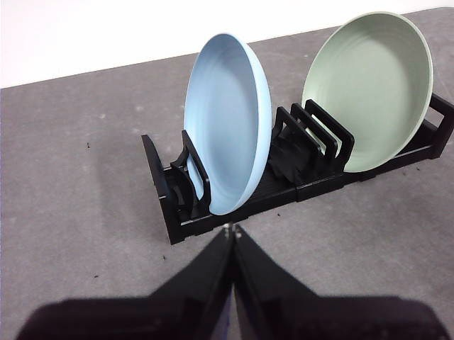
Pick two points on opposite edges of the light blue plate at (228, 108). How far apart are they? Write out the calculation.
Actual size: about 18.9 cm
Opposite edges: (227, 34), (227, 213)
Apparent size = 213 - 34 = 179 px
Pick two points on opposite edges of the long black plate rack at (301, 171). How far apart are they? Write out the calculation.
Actual size: about 13.2 cm
Opposite edges: (292, 105), (317, 195)
Apparent size = sqrt((317 - 292)^2 + (195 - 105)^2) = 93 px
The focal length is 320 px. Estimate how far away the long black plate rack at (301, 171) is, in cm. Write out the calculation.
Depth = focal length * actual size / apparent size = 320 * 13.2 / 93 = 45.4 cm
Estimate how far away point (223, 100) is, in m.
0.40
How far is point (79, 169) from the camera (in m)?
0.48
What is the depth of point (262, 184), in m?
0.43
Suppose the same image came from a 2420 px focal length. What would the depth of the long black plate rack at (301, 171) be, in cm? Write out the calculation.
Depth = focal length * actual size / apparent size = 2420 * 13.2 / 93 = 343.5 cm
